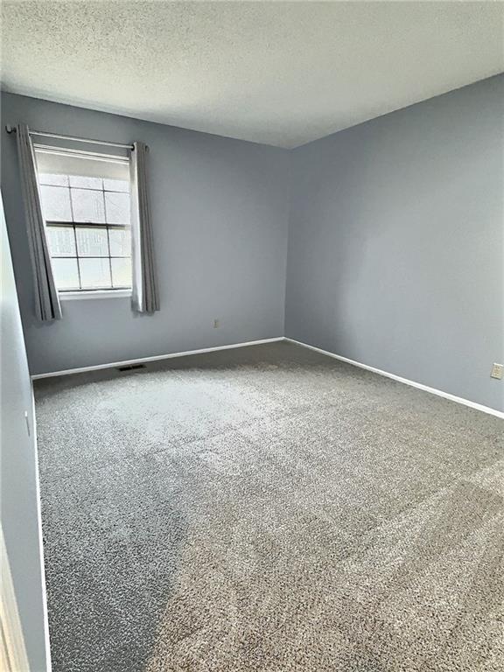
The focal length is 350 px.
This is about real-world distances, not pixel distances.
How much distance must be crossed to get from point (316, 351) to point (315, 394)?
133 cm

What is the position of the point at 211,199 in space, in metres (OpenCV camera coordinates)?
(-0.48, -1.59, 4.10)

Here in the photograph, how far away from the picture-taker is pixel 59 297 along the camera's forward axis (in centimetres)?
347

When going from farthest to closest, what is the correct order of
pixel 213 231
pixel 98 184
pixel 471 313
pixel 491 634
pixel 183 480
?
1. pixel 213 231
2. pixel 98 184
3. pixel 471 313
4. pixel 183 480
5. pixel 491 634

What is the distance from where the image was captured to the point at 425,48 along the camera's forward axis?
2.23 meters

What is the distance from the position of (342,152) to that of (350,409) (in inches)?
110

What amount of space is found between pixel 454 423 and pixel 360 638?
197 cm

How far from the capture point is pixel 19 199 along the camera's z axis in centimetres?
308

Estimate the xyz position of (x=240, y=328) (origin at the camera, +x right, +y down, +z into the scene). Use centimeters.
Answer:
(-16, -10, 470)

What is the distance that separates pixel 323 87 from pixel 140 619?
348cm

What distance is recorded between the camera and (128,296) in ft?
12.6

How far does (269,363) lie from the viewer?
4.08m

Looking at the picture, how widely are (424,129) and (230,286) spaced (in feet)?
8.38

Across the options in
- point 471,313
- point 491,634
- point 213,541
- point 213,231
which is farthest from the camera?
point 213,231

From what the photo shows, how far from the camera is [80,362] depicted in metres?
3.68

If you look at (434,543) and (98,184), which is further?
(98,184)

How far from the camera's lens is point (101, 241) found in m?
3.66

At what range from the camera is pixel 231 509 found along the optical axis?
5.89ft

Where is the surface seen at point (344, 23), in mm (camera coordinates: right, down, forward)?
(517, -1753, 1968)

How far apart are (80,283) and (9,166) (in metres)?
1.15

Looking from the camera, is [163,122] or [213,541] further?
[163,122]

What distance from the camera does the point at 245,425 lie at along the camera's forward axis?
2664 mm

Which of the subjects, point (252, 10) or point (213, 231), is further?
point (213, 231)
